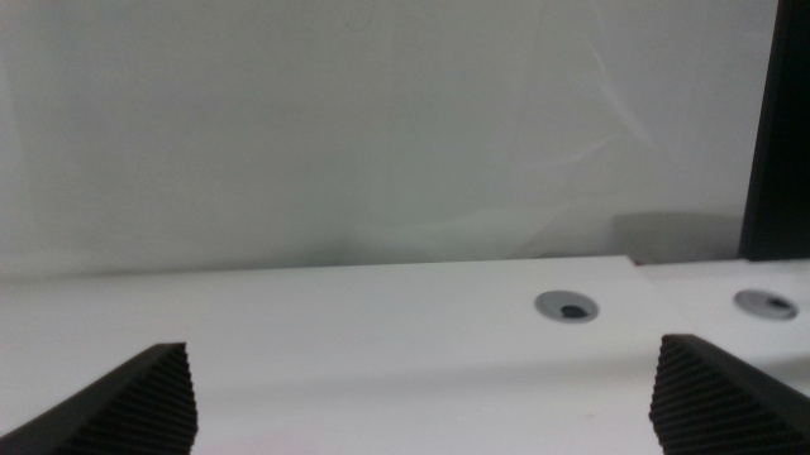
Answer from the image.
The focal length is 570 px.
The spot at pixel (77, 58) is 21.3cm above the work surface.
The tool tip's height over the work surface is 17.9cm.
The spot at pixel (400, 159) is 11.3cm above the work surface.
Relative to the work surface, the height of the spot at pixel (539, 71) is 20.2cm.
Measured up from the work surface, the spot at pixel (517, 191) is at 7.2cm.
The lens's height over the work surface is 25.1cm.
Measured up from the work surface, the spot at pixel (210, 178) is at 9.9cm.
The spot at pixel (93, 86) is 18.8cm above the work surface.
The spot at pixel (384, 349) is 0.0cm above the work surface.
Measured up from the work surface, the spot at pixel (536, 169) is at 9.7cm.
